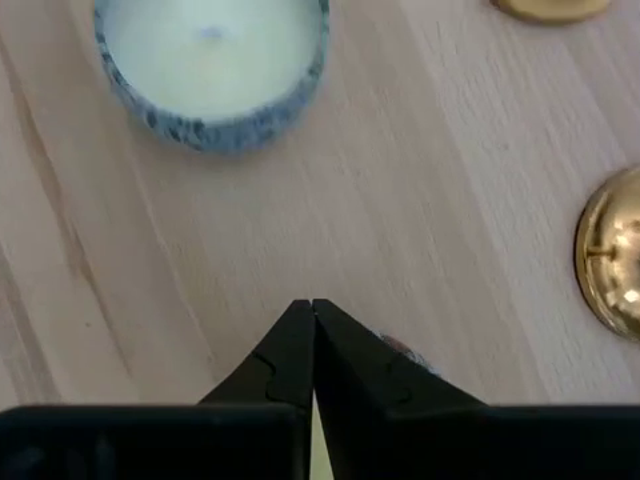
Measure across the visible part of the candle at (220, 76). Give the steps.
True size ≈ 5.4 cm
Edge pixels: (110, 76), (320, 76)
Apparent size = 320 - 110 = 210 px
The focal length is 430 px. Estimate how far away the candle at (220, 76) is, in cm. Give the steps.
Distance = focal length * true size / apparent size = 430 * 5.4 / 210 = 11.1 cm
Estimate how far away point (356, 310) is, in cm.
14.6
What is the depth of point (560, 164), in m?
0.15
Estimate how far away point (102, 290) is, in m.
0.28
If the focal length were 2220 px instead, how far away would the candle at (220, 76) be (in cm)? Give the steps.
Distance = focal length * true size / apparent size = 2220 * 5.4 / 210 = 57.1 cm
